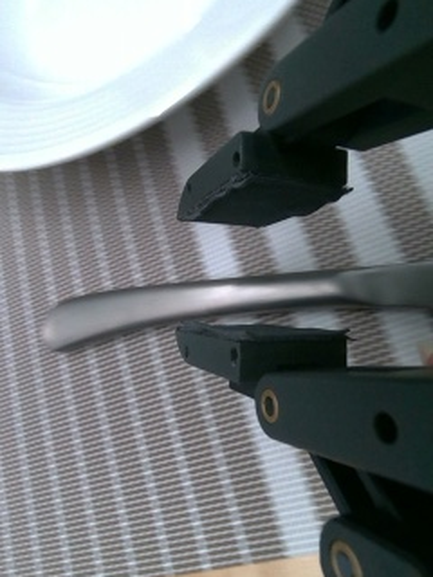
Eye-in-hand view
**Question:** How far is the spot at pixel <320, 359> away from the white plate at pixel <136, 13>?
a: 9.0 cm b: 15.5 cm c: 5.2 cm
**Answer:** b

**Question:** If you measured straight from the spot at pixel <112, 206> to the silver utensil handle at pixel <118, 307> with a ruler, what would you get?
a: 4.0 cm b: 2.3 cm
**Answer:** a

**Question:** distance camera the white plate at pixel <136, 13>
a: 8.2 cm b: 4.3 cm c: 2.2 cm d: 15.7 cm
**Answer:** d

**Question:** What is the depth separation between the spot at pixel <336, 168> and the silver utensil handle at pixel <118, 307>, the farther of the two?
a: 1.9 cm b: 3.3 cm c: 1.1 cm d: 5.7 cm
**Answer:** d

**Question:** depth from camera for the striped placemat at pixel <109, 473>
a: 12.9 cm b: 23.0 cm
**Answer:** a

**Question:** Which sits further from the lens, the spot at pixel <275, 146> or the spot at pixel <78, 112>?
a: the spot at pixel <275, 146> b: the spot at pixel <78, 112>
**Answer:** b

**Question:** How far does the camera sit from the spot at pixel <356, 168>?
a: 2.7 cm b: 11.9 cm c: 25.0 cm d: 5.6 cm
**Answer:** b

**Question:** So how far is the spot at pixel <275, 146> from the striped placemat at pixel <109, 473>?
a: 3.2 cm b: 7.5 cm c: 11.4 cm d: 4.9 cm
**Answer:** c

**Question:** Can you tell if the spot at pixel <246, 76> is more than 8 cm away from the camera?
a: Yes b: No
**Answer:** a

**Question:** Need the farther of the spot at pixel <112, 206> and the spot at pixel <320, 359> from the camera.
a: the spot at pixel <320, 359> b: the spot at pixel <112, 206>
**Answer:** b

